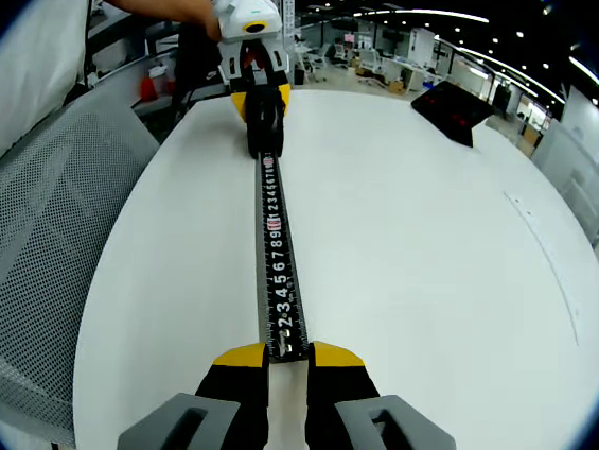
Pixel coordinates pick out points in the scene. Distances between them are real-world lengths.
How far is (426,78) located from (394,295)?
531.7 cm

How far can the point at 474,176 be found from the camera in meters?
0.290

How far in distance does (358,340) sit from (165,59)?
4.559 feet

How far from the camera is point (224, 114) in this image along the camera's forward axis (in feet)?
1.302

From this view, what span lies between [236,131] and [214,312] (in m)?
0.291

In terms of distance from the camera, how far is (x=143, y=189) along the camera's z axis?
232mm

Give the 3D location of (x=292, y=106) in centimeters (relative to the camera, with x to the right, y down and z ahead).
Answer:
(-1.3, -24.4, 41.7)

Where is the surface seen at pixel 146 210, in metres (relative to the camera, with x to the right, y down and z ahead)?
(-0.168, -0.017, 0.207)

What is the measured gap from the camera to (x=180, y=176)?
24.8 centimetres

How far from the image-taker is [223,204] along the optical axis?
8.46 inches

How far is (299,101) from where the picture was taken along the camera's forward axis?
1.459ft

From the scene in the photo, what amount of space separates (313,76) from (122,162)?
14.242 ft

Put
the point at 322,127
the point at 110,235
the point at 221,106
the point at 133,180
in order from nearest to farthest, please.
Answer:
the point at 110,235 → the point at 133,180 → the point at 322,127 → the point at 221,106

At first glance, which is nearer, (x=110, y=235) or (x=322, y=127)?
(x=110, y=235)

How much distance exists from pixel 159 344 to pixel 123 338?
0.118 ft

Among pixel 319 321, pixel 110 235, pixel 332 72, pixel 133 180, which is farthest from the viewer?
pixel 332 72

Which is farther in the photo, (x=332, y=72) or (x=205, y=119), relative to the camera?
(x=332, y=72)

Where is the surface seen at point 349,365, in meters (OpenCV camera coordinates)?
(0.022, 0.060, 0.081)

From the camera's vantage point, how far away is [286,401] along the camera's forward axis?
4.08 inches

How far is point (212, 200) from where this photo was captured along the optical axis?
21.9 centimetres

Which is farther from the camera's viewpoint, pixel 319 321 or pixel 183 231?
pixel 183 231

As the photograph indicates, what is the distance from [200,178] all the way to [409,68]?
199.49 inches

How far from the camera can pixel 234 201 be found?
0.716 feet
